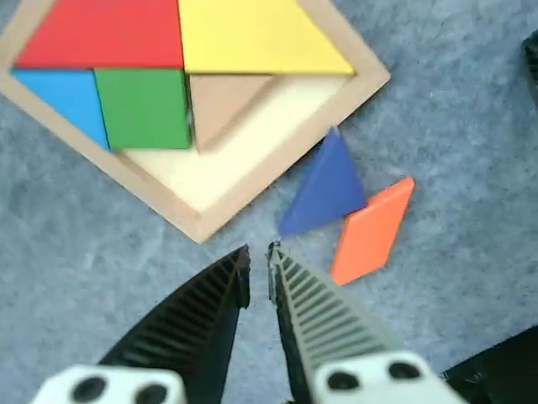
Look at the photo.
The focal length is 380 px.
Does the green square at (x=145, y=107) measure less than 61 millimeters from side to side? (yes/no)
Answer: yes
